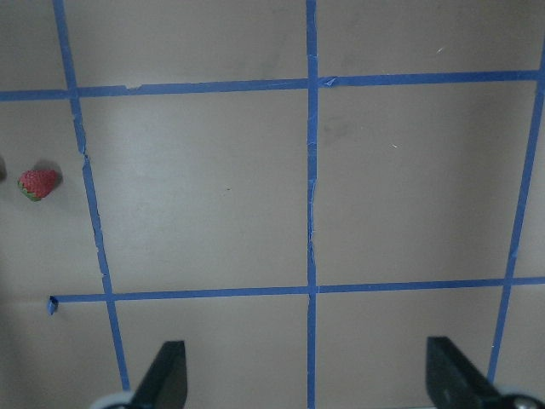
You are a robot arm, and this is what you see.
**If I want the jaws centered on the red strawberry near (37, 183) vertically in the wrist view, how far up or down do I go in centimetres?**
5.5 up

**How much lateral travel brings the tool tip in line with the red strawberry near (37, 183) in centimetres?**
25.5 to the left

**How far to go forward till I'm level with the red strawberry near (37, 183) in centimetres?**
24.4

